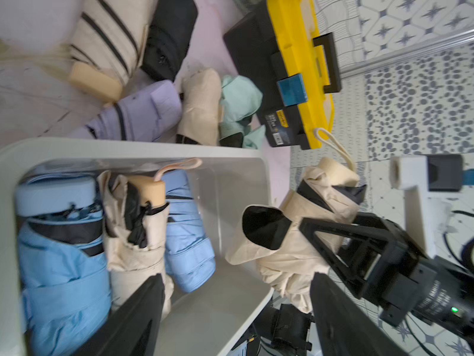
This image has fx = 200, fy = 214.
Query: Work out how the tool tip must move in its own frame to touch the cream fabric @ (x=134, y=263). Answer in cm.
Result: 10.8cm to the left, 8.5cm down, 8.4cm forward
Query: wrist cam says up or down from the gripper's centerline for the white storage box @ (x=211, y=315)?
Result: down
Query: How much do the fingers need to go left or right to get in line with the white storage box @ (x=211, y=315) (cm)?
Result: 3.5cm to the left
